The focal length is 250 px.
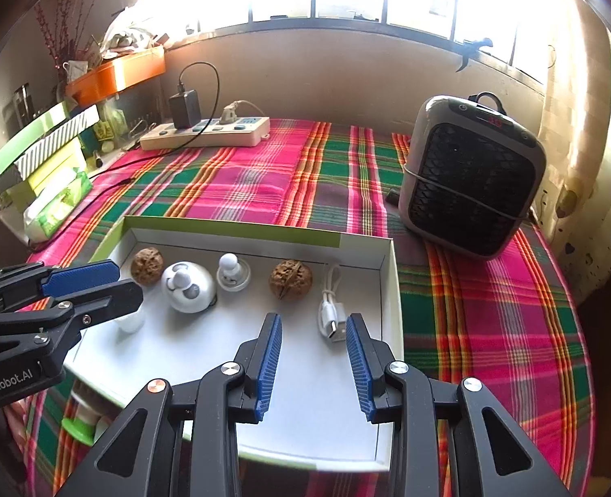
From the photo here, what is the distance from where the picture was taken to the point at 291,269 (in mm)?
164

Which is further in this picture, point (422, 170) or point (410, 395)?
point (422, 170)

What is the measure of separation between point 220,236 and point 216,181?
125mm

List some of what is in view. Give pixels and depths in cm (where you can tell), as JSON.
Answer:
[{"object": "grey heater", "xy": [472, 176], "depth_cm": 15.3}, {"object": "coiled white USB cable", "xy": [332, 312]}, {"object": "large white smiley knob", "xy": [188, 287], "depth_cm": 15.8}, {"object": "small white knob", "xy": [233, 272], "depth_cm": 16.7}]

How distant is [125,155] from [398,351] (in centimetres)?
55.5

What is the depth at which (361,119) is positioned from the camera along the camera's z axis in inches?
18.24

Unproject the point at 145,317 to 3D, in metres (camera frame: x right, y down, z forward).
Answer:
(-0.125, 0.052, 0.160)

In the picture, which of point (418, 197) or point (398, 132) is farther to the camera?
point (398, 132)

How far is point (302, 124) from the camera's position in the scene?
42.1cm

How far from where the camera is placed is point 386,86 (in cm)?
40.0

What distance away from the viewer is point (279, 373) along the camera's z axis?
14.0cm

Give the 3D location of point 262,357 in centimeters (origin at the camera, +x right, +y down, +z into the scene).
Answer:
(-1.6, 3.9, 8.3)

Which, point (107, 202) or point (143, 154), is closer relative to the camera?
point (107, 202)

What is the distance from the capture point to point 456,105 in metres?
0.136

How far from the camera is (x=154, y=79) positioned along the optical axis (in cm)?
42.4

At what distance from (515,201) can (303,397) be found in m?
0.206

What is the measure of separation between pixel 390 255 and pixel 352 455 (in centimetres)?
13.1

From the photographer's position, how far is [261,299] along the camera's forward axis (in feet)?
0.573
